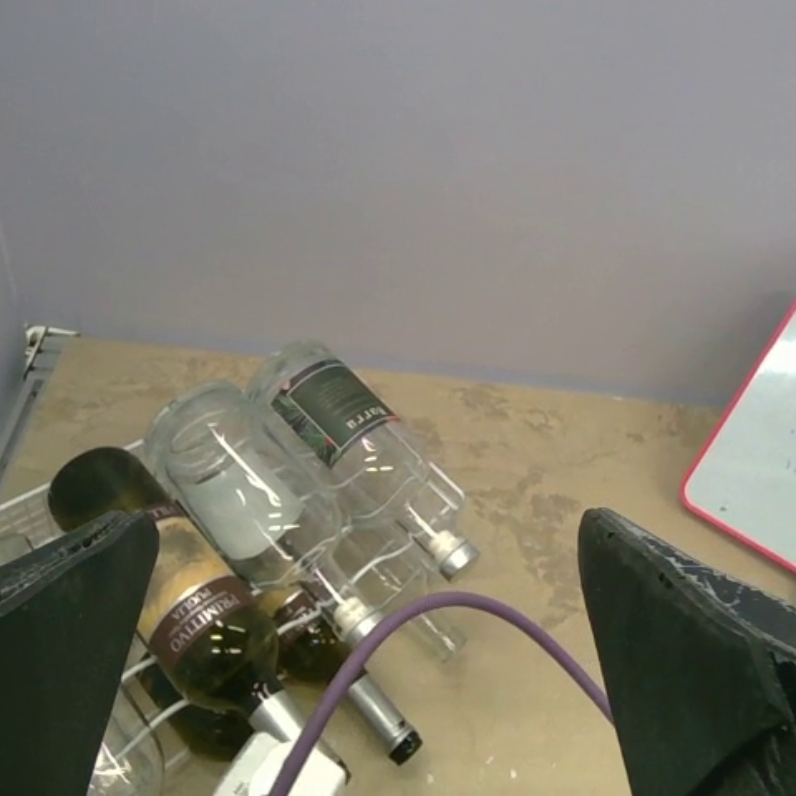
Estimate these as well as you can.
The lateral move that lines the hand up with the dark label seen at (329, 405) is 5 centimetres to the left.
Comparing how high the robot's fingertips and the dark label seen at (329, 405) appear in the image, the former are lower.
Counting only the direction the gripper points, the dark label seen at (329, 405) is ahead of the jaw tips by 30 centimetres.
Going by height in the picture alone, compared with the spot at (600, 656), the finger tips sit higher.
